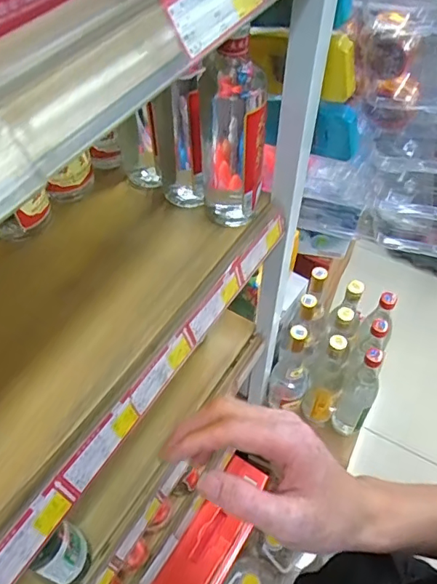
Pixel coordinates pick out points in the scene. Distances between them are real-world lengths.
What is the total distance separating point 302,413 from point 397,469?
81.5 cm

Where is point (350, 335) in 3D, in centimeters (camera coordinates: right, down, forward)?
(26.8, 8.8, 100.2)

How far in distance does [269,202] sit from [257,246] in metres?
0.061

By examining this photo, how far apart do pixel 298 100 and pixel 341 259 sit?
0.633 meters

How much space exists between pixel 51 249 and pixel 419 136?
41.7 cm

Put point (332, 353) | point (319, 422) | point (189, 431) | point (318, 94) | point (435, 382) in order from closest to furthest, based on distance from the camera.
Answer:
point (189, 431)
point (318, 94)
point (332, 353)
point (319, 422)
point (435, 382)

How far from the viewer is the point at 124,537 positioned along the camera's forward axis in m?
0.672

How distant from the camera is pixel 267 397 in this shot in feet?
3.523

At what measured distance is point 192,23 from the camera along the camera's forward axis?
279 millimetres

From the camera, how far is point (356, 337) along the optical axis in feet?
3.278

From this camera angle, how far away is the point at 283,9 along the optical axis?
0.447 meters

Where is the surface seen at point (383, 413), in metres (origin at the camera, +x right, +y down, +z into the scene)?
(0.607, 0.446, 1.820)

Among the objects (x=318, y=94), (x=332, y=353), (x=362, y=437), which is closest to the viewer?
(x=318, y=94)

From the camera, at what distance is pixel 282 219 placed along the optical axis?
60.2 centimetres

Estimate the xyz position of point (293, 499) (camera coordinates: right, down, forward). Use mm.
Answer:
(50, 138, 332)

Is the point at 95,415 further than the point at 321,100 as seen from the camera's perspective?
No

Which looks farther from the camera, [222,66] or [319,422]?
[319,422]

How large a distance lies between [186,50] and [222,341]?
60.7cm

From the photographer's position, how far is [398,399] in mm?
1841

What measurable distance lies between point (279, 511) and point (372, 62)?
405 mm

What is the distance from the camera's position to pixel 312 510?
12.89 inches

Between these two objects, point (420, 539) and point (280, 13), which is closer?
point (420, 539)

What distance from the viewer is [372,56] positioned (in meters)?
0.464
